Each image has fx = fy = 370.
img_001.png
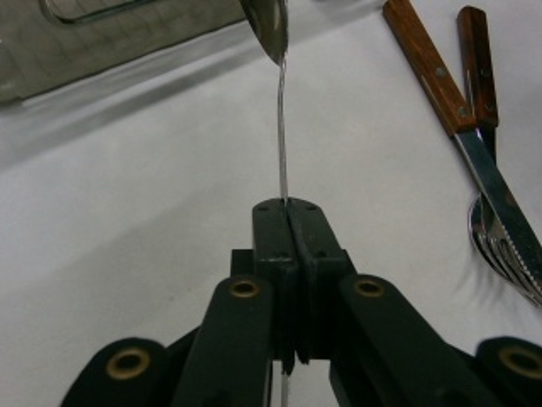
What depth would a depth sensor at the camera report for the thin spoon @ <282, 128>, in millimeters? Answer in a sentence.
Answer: From the viewpoint of this photo, the thin spoon @ <282, 128> is 175mm away.
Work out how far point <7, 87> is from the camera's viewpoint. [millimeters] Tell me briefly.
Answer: The camera is separated from point <7, 87> by 133mm.
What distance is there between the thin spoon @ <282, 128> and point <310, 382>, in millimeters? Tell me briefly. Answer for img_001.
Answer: Going straight from the thin spoon @ <282, 128> to point <310, 382> covers 109mm.
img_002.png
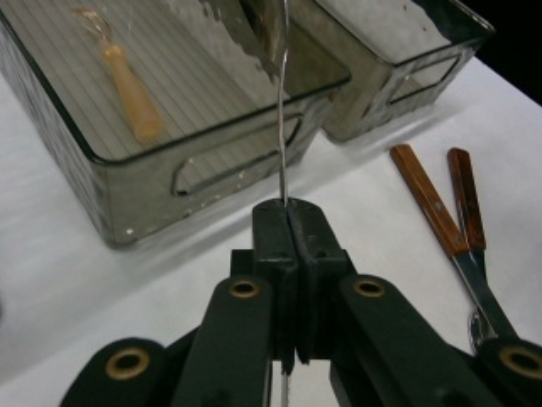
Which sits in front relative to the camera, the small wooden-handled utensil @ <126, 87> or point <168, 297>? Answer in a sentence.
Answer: From the camera's viewpoint, the closer of the small wooden-handled utensil @ <126, 87> and point <168, 297> is point <168, 297>.
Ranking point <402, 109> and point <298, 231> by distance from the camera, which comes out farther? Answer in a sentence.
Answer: Of the pair point <402, 109> and point <298, 231>, the one farther out is point <402, 109>.
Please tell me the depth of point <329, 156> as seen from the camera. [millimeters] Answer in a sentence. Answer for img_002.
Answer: From the look of it, point <329, 156> is 284mm from the camera.
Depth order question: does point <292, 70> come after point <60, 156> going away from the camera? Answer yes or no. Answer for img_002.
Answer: yes
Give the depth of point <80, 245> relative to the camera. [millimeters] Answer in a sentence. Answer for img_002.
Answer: The distance between the camera and point <80, 245> comes out to 191mm.
